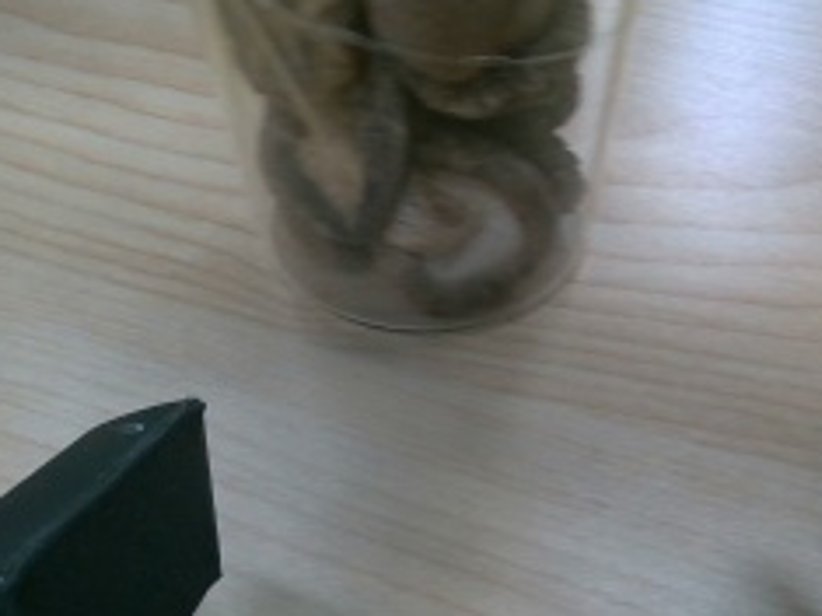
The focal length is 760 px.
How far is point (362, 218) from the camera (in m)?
0.114
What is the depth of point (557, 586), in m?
0.109
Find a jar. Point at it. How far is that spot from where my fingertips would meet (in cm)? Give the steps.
Where the fingertips would meet: pixel (555, 422), depth ≈ 11.2 cm
Jar: pixel (417, 68), depth ≈ 9.0 cm
Ahead = object depth - fingertip depth = 9.0 - 11.2 = -2.2 cm
Right of the fingertips ≈ -1.8 cm
Down from the fingertips ≈ -4.3 cm
Distance = √(ahead² + right² + down²) = √((-2.2)² + (-1.8)² + (-4.3)²) = 5.2 cm
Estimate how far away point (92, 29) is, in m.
0.180
